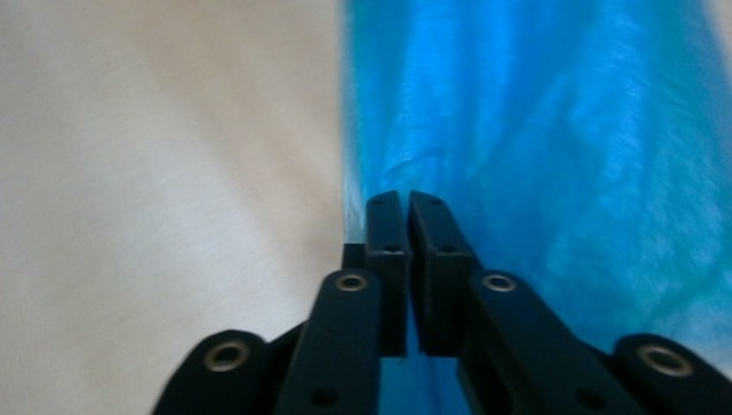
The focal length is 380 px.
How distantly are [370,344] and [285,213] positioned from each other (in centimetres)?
8.6

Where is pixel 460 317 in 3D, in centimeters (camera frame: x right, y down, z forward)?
(2.0, 2.3, 7.8)

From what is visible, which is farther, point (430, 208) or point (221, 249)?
point (221, 249)

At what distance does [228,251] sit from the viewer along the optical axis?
0.132 meters

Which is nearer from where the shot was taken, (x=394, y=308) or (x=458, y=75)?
(x=394, y=308)

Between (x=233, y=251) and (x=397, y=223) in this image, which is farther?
(x=233, y=251)

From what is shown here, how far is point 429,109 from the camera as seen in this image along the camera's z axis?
141 millimetres

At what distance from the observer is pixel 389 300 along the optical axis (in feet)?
0.264

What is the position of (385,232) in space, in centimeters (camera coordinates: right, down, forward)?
(0.5, 0.6, 8.8)

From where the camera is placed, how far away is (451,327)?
0.080 metres

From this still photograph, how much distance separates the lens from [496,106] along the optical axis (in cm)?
14.4

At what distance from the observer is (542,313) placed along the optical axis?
63 mm

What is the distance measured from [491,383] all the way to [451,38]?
12.1 centimetres

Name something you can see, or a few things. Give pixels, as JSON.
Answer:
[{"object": "bag", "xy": [534, 130]}]

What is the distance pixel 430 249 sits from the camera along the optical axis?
0.257 feet

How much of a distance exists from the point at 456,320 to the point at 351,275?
0.96 inches

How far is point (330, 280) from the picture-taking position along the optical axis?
0.074 metres

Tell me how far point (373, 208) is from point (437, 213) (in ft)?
0.058
